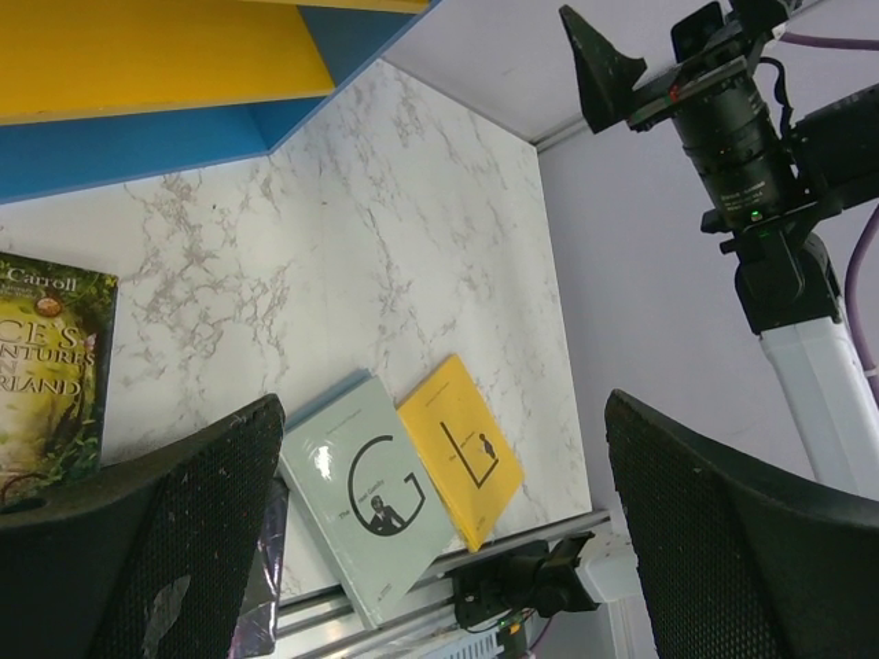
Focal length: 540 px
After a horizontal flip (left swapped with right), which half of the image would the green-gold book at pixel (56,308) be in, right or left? right
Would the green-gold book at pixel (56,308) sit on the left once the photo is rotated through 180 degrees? no
